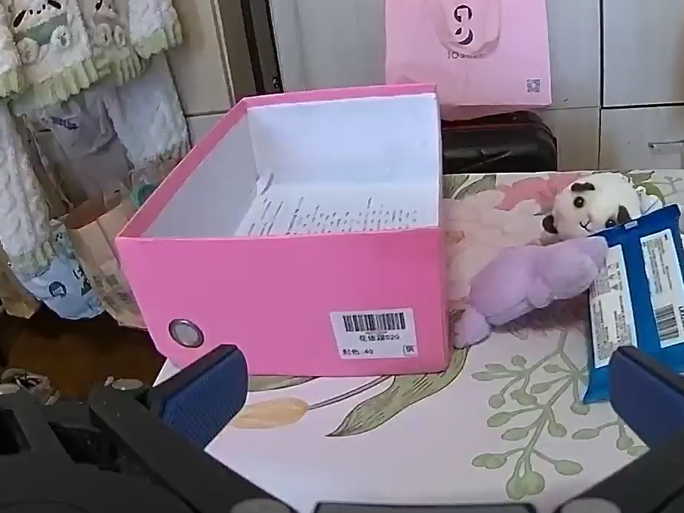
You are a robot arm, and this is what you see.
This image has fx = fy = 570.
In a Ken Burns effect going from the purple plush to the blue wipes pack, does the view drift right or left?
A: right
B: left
A
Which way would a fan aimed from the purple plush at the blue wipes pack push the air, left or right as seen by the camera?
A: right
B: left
A
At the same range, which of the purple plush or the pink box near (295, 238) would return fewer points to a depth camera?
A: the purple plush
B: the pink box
A
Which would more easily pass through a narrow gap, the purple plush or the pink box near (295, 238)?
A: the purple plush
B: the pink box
A
